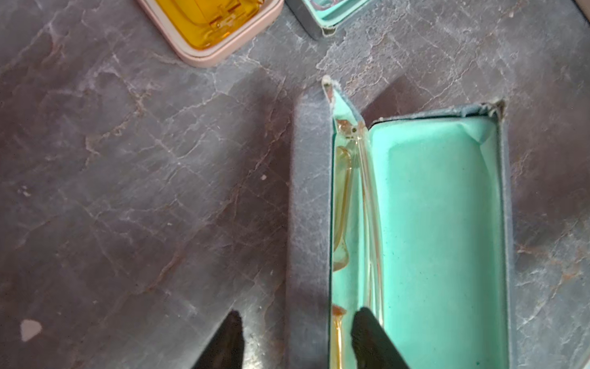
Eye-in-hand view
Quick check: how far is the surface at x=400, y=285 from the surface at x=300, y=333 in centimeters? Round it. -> 7 cm
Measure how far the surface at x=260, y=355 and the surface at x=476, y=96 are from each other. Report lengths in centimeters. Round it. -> 21 cm
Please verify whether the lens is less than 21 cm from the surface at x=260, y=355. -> yep
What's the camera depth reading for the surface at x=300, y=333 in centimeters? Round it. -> 10 cm
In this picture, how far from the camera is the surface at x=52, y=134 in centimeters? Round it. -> 14 cm
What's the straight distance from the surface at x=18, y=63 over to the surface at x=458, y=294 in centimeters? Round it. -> 24 cm
